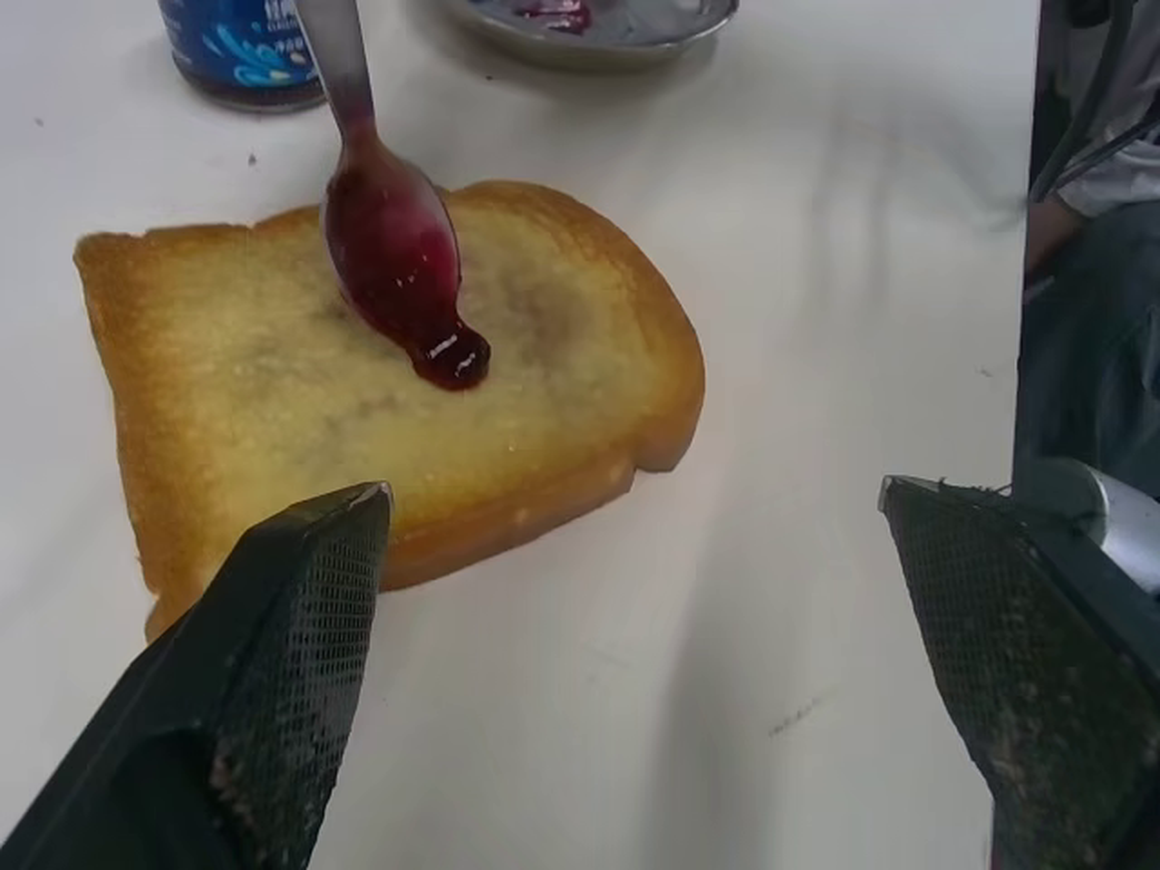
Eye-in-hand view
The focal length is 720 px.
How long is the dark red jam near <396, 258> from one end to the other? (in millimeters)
50

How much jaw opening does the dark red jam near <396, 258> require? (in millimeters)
26

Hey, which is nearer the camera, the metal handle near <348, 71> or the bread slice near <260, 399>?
metal handle

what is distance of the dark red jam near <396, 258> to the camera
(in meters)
0.155

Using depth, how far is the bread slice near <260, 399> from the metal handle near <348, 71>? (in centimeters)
7.1

